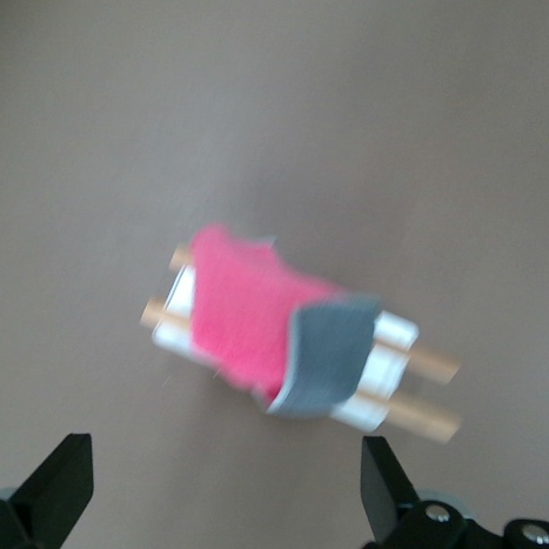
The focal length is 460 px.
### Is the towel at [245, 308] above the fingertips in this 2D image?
yes

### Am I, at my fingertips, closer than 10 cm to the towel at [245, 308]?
no

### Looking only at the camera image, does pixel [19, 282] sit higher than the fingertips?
yes

